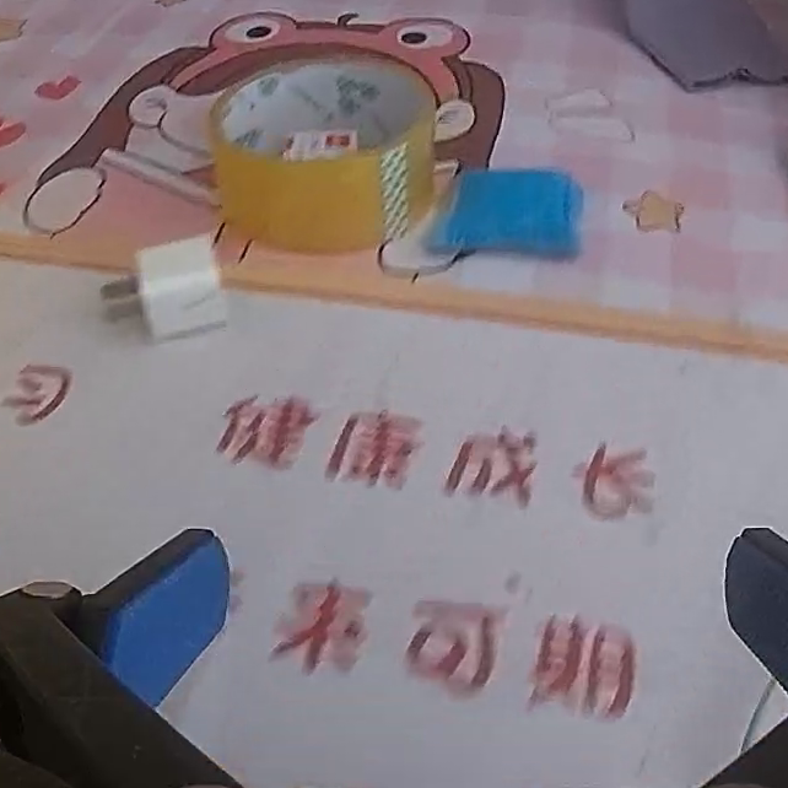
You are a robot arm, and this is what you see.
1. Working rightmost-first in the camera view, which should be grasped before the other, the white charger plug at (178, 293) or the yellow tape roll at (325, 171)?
the yellow tape roll
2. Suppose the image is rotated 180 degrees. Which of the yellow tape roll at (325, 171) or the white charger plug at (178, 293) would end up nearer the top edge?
the white charger plug
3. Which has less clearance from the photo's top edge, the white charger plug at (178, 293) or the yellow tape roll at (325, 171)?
the yellow tape roll
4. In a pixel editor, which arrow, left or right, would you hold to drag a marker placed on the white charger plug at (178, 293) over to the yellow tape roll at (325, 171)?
right
